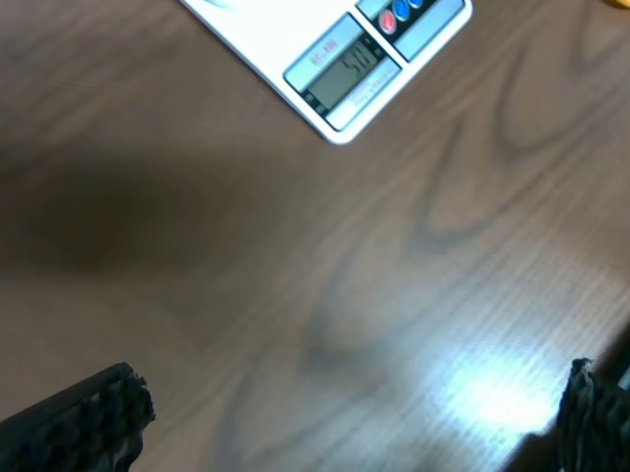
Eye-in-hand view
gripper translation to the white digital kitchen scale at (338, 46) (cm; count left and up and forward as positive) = +1.4, +5.7, +25.9
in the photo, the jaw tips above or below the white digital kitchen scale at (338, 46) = below
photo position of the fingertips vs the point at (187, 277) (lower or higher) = lower
